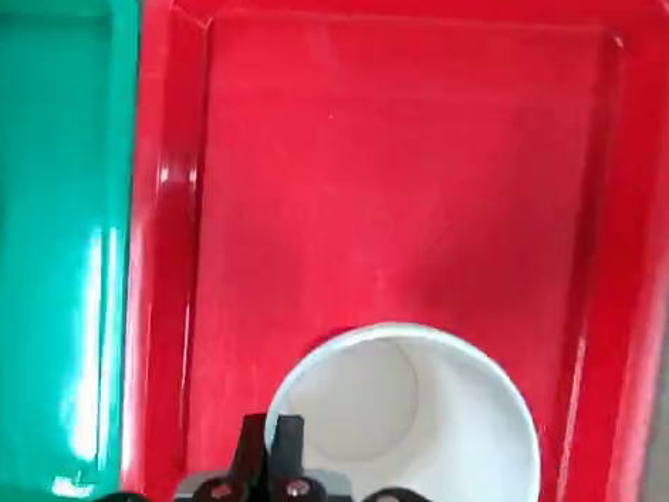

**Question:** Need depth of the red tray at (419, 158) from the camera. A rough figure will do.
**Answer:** About 29 cm from the camera.

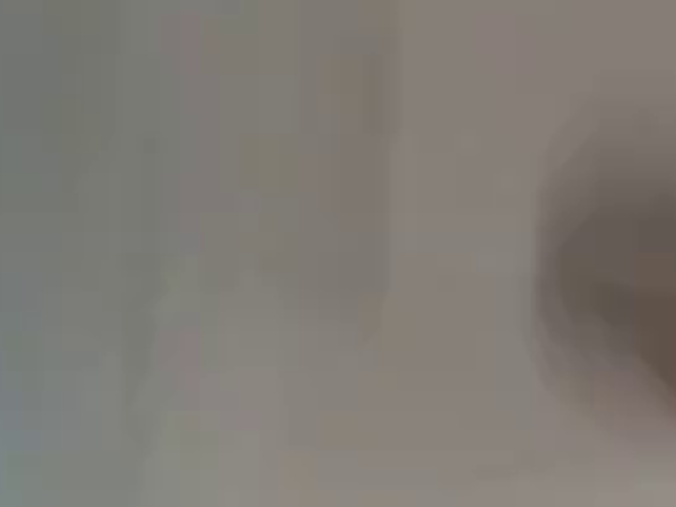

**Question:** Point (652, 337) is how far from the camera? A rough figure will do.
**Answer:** 29 cm.

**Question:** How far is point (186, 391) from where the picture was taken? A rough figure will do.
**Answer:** 31 cm from the camera.

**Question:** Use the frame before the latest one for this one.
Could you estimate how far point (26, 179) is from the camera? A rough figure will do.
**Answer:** Somewhere near 31 cm.

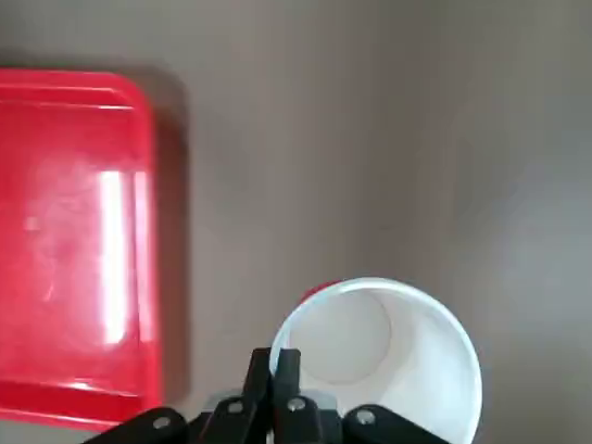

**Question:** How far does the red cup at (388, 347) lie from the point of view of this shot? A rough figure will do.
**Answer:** Around 19 cm.

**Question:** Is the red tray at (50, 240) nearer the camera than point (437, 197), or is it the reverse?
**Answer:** Pretty sure it's point (437, 197).

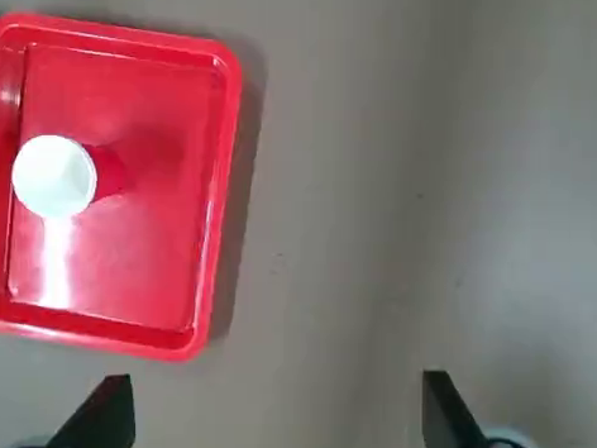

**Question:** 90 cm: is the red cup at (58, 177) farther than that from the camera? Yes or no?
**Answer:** no

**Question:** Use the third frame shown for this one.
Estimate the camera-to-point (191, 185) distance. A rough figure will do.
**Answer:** Close to 37 cm.

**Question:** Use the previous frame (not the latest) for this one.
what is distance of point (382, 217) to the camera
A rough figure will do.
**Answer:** 36 cm or so.

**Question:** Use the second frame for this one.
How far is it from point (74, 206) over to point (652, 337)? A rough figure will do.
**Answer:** Estimated: 19 cm.

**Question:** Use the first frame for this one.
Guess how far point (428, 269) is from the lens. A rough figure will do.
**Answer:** 30 cm.

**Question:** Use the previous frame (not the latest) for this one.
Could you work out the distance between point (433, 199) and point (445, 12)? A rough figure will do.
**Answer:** Best guess: 14 cm.

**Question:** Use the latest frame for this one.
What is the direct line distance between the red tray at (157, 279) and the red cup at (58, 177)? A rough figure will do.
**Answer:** Somewhere around 17 cm.

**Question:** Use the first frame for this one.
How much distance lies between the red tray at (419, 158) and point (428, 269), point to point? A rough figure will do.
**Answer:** My estimate is 6 cm.

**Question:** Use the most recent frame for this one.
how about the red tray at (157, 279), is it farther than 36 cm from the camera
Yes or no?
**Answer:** yes

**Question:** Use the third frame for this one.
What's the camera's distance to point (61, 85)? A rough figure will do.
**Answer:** Roughly 33 cm.

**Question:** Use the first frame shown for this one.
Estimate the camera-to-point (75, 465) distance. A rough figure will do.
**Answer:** 32 cm, roughly.

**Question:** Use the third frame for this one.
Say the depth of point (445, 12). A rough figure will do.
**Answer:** 32 cm from the camera.

